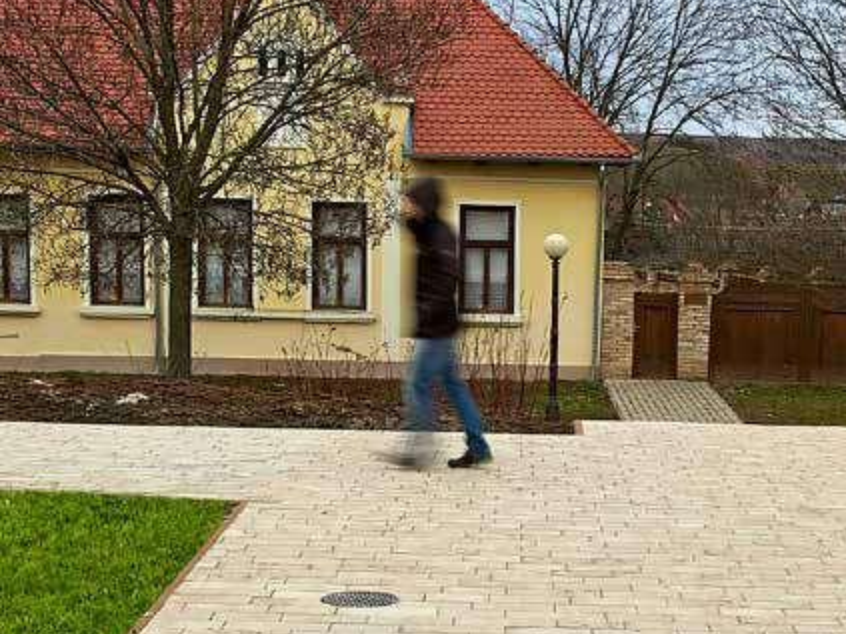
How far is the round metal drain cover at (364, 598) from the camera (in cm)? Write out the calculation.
Opposite edges: (320, 599), (398, 599)
Real size ~ 39.8 cm
Apparent size = 398 - 320 = 78 px
Focal length ~ 1450 px
Depth = focal length * real size / apparent size = 1450 * 39.8 / 78 = 739.9 cm
